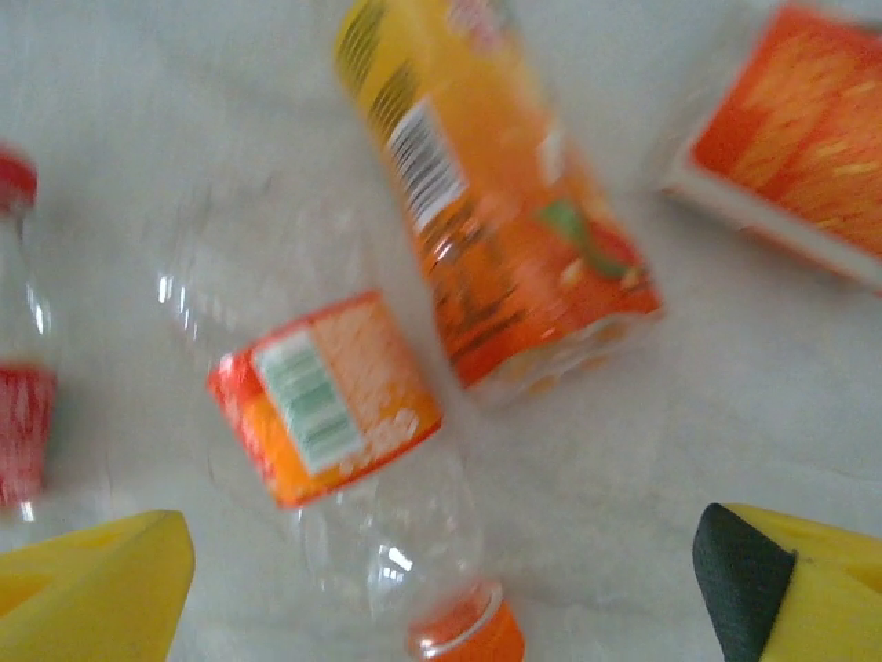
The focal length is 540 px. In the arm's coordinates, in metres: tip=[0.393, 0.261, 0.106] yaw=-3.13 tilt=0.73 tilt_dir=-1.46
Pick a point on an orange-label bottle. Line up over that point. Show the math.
Orange-label bottle: pixel (324, 393)
Where the gripper would land: (466, 511)
Error right in the image ≈ -0.031 m
Error up in the image ≈ 0.030 m
Image right, in the arm's axes = (cos(yaw), sin(yaw)) = (cos(-3.13), sin(-3.13)) = (-1.000, -0.012)
Image up, in the arm's axes = (-sin(yaw), cos(yaw)) = (0.012, -1.000)
Move = error right × image right + error up × image up = -0.031 × (-1.000, -0.012) + 0.030 × (0.012, -1.000) = (0.031, -0.030) m
Target = tip + move = (0.393, 0.261) + (0.031, -0.030) = (0.424, 0.231) m
Length of the move = √(0.031² + (-0.030)²) = 0.043 m
Already lined up (within 0.02 m)? 0.043 ≥ 0.02, so no
